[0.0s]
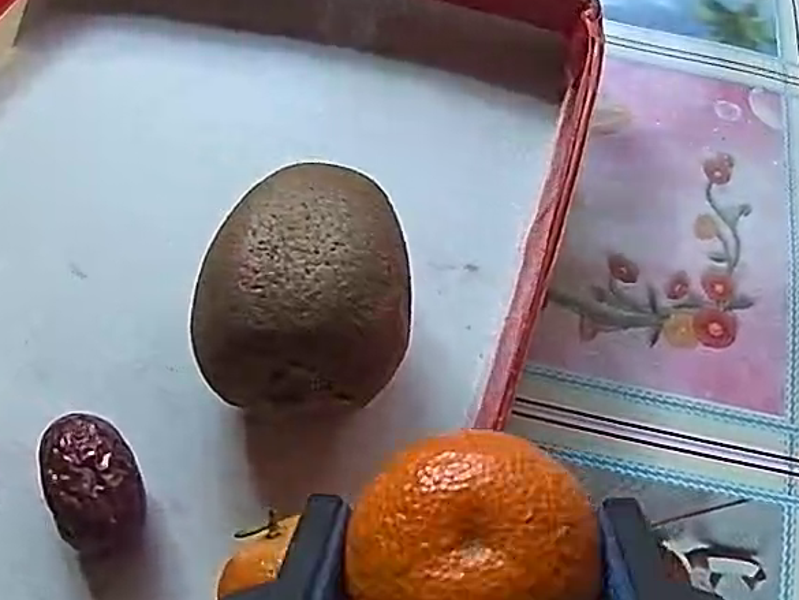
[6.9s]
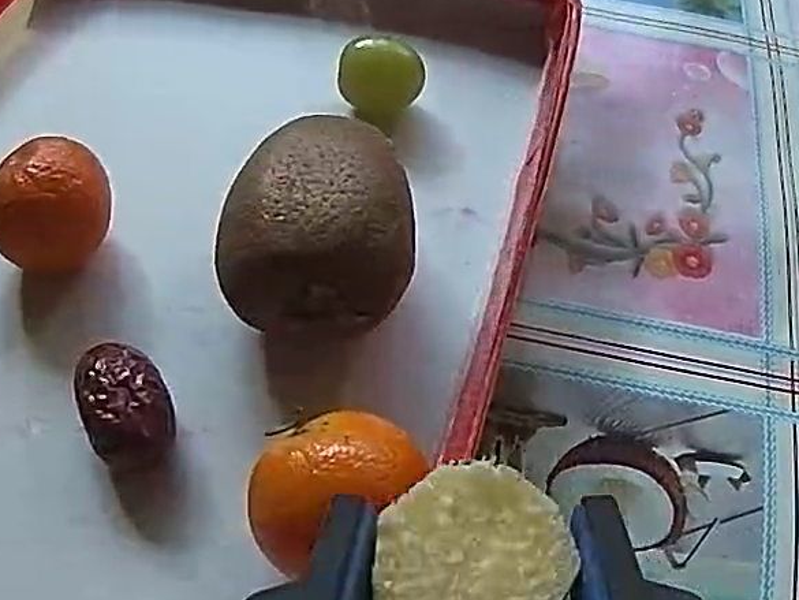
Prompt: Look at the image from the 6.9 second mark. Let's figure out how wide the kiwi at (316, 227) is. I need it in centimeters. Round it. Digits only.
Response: 4

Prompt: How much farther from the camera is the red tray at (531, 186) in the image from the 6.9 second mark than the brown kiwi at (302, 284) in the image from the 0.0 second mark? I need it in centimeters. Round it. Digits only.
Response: 4

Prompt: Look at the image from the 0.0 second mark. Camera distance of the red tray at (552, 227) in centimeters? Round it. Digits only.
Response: 19

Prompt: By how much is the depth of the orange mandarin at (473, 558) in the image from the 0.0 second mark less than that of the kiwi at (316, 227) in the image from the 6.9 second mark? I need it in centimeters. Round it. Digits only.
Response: 8

